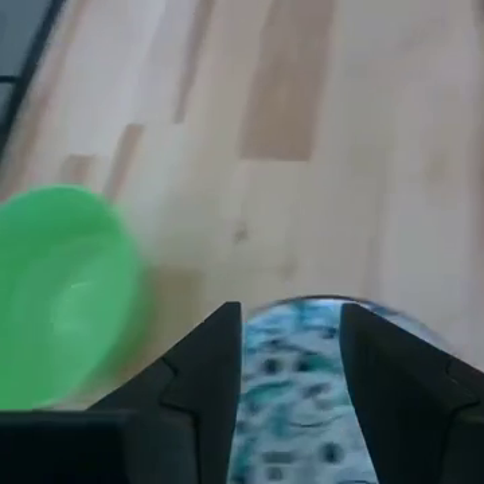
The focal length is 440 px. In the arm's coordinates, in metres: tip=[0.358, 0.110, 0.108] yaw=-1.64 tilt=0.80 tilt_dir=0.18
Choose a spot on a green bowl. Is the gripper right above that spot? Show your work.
Green bowl: at (39, 297)
Spot straight below the gripper: (324, 371)
Gap right in the image ≈ -0.175 m
Gap up in the image ≈ 0.052 m
Image right, in the arm's axes = (cos(yaw), sin(yaw)) = (cos(-1.64), sin(-1.64)) = (-0.069, -0.998)
Image up, in the arm's axes = (-sin(yaw), cos(yaw)) = (0.998, -0.069)
Move = gap right × image right + gap up × image up = -0.175 × (-0.069, -0.998) + 0.052 × (0.998, -0.069) = (0.064, 0.171) m
Target = tip + move = (0.358, 0.110) + (0.064, 0.171) = (0.422, 0.281) m
Distance to move = √(0.064² + 0.171²) = 0.183 m
Lined up (within 0.02 m)? 0.183 ≥ 0.02, so no
